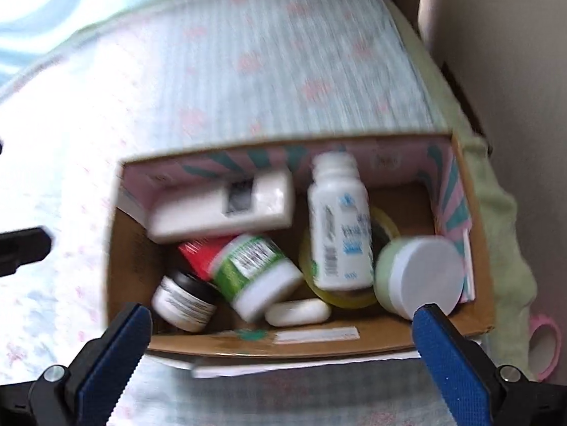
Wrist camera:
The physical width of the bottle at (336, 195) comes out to 4.7 cm.
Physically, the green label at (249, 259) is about 6.3 cm in length.
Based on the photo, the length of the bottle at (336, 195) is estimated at 11.0 cm.
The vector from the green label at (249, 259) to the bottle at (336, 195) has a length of 8.7 cm.
